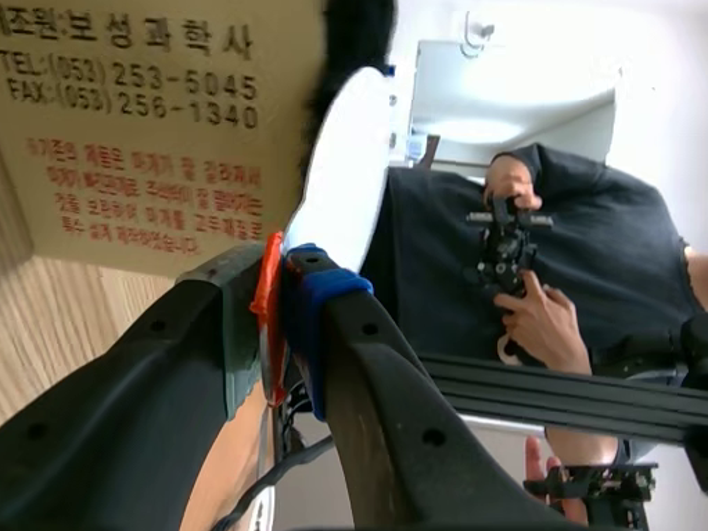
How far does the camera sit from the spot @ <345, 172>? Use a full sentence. The camera sees the spot @ <345, 172> at a depth of 144 millimeters.
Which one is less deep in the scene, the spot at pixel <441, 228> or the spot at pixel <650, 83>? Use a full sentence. Looking at the spot at pixel <441, 228> and the spot at pixel <650, 83>, what sits nearer the lens is the spot at pixel <441, 228>.
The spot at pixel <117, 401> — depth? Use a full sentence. The spot at pixel <117, 401> has a depth from the camera of 66 millimeters.
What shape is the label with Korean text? The visible part of the label looks rectangular with a rounded corner.
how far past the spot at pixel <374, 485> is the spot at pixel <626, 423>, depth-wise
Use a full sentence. Depth-wise, the spot at pixel <626, 423> exceeds the spot at pixel <374, 485> by 718 millimeters.
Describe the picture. A black gripper with orange and blue on its tips holds a white object beside a label printed in Korean, while a person in a dark shirt handles a black device in the background.
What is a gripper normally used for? It is used for grasping and holding objects.
